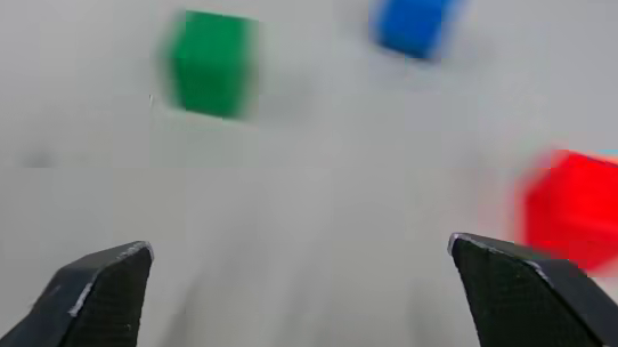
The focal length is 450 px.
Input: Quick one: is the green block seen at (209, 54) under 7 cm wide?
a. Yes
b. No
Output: a. Yes
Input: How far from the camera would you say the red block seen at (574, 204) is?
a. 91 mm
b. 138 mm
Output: b. 138 mm
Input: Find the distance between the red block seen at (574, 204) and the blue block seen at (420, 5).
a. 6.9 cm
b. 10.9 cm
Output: b. 10.9 cm
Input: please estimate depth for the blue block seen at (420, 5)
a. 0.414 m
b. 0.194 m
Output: b. 0.194 m
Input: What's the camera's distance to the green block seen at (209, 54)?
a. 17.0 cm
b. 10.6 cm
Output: a. 17.0 cm
